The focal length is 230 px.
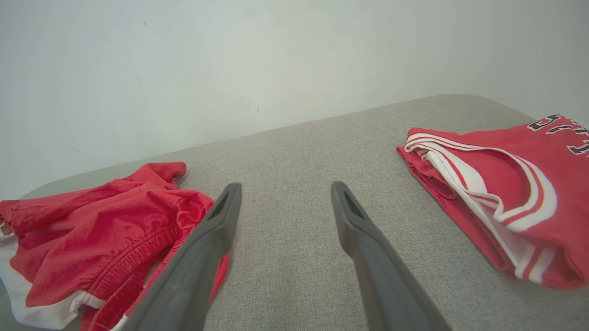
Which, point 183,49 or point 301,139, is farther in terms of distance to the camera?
point 183,49

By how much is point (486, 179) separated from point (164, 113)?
639mm

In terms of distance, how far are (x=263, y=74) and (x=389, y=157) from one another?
1.221 ft

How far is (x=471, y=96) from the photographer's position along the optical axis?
0.409m

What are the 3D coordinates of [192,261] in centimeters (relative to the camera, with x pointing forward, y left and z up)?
(6.7, 3.0, -2.9)

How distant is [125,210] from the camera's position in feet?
0.635

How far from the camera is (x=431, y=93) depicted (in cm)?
54.5

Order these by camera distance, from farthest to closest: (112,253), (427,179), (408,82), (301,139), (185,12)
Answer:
(408,82) > (185,12) > (301,139) > (427,179) > (112,253)

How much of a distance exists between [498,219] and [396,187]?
0.092m

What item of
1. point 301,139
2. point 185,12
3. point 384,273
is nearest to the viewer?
point 384,273

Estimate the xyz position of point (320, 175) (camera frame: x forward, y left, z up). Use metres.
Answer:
(0.267, -0.032, -0.013)

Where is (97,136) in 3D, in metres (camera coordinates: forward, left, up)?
(0.602, 0.534, 0.077)

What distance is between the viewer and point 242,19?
0.463 m

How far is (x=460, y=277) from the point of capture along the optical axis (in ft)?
0.494

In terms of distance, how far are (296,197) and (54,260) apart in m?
0.213

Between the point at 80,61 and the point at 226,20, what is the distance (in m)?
0.359

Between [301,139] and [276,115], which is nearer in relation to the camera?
[301,139]

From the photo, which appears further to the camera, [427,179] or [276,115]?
[276,115]

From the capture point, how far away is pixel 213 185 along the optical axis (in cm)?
29.7

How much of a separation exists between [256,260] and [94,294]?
0.123 meters

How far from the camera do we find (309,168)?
0.928 ft

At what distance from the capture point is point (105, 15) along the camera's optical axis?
17.78 inches

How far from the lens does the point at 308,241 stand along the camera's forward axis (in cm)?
19.8
